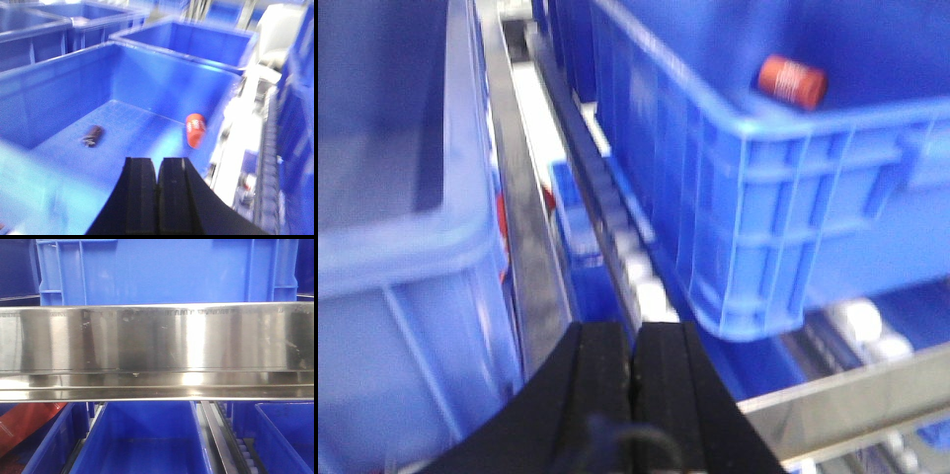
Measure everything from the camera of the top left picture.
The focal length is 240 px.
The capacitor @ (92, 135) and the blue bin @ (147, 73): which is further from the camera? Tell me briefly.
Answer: The farther one is the blue bin.
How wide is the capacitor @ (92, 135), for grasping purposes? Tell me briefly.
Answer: I'd say 25 millimeters.
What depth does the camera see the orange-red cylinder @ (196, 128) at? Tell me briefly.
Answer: It's 523 millimeters away.
